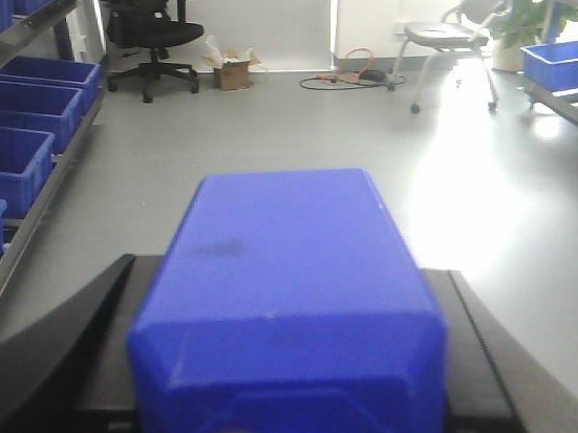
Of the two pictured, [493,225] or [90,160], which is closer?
[493,225]

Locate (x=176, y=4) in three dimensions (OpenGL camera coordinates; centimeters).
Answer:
(-76.5, 144.4, -346.2)

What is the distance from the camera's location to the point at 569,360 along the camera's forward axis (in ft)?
4.827

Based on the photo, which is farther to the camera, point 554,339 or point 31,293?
point 31,293

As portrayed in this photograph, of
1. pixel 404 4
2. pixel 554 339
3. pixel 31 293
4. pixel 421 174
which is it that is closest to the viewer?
pixel 554 339

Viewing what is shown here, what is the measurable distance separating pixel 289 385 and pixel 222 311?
14 mm

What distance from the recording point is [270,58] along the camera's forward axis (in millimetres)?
3715

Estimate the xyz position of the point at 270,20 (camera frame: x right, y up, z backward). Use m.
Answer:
(-0.133, 1.381, -3.590)

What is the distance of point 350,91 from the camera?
3.442m

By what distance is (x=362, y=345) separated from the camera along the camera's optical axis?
7.0 centimetres

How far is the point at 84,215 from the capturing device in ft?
6.900

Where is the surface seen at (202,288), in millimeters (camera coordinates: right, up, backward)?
(-13, -11, -80)

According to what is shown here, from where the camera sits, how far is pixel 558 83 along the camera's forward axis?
2717 millimetres

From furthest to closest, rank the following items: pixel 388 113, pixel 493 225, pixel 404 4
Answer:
pixel 404 4
pixel 388 113
pixel 493 225

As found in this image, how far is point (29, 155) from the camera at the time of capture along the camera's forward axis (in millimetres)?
1859

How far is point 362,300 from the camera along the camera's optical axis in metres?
0.076

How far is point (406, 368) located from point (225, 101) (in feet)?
10.969

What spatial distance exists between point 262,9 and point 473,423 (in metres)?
3.783

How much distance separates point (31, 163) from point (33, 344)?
1809mm

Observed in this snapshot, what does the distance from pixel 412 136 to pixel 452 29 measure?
31.11 inches

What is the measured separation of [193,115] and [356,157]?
1.072 m

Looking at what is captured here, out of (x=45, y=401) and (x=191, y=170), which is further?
(x=191, y=170)

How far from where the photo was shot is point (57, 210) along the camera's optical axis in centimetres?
213.4
